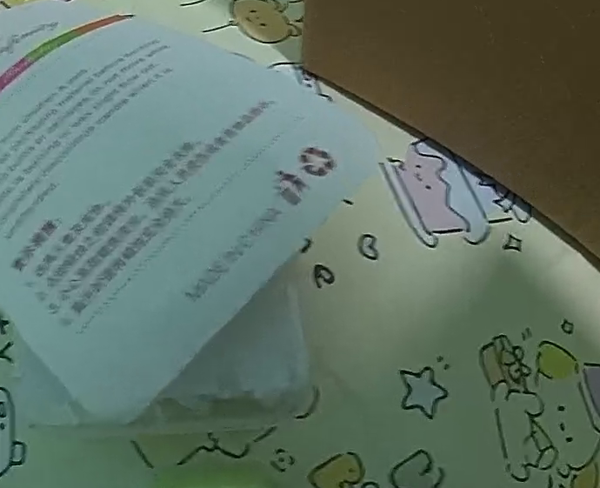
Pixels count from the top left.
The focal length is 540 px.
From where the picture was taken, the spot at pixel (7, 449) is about 4.2 inches away.
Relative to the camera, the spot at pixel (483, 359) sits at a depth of 5.4 inches.
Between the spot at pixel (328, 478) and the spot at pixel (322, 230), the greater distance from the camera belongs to the spot at pixel (322, 230).
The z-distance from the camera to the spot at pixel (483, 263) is 5.8 inches.
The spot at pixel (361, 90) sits 6.2 inches from the camera.
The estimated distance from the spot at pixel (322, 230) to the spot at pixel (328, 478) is 2.5 inches.
